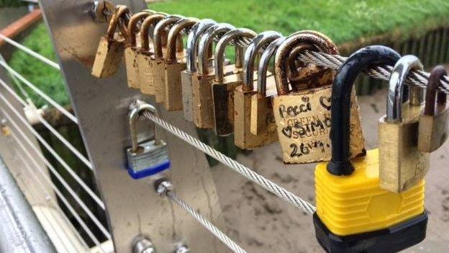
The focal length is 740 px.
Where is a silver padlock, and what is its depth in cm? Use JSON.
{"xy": [147, 149], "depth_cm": 63.4}
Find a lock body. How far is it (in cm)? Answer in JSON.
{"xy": [311, 125], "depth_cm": 39.4}
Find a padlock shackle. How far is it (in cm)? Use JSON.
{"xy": [345, 101], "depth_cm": 37.0}
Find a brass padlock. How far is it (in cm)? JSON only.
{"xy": [401, 133], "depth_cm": 35.6}
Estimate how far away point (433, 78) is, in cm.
34.6
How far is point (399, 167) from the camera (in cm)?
35.9
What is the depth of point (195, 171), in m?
0.68
